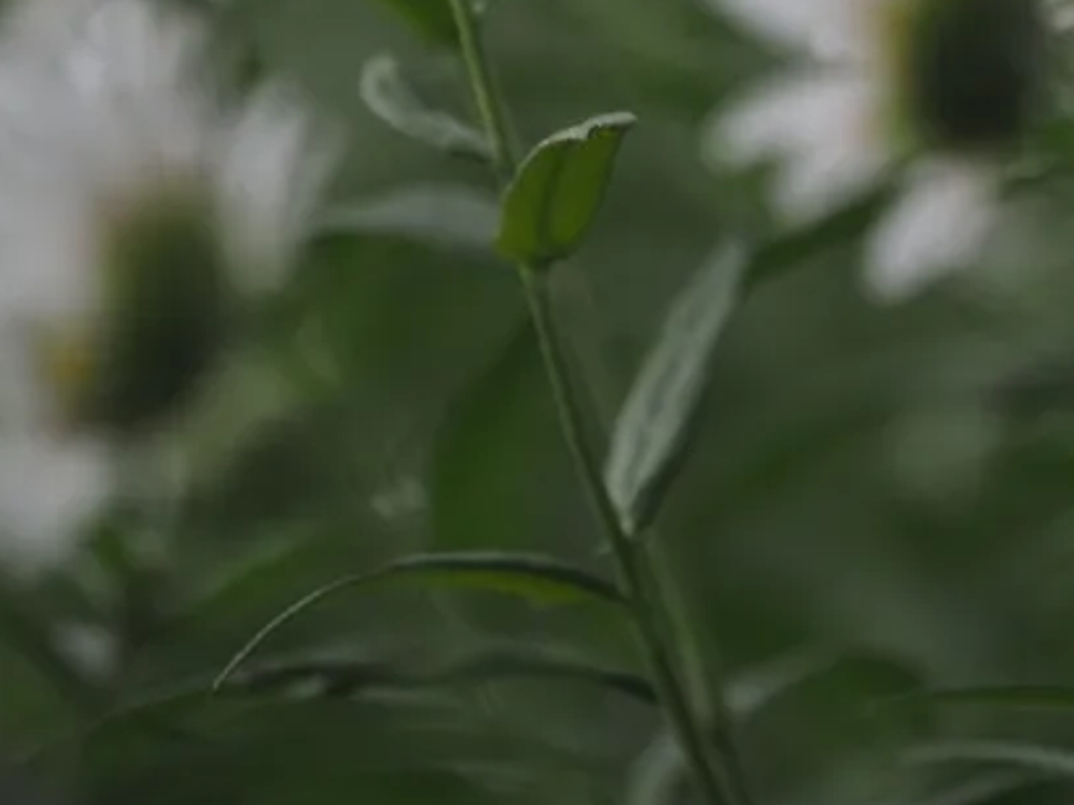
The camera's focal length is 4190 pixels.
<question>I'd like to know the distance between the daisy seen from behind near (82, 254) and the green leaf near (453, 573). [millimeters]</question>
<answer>~133 millimetres.</answer>
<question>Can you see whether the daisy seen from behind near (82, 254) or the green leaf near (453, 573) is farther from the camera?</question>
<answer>The daisy seen from behind.</answer>
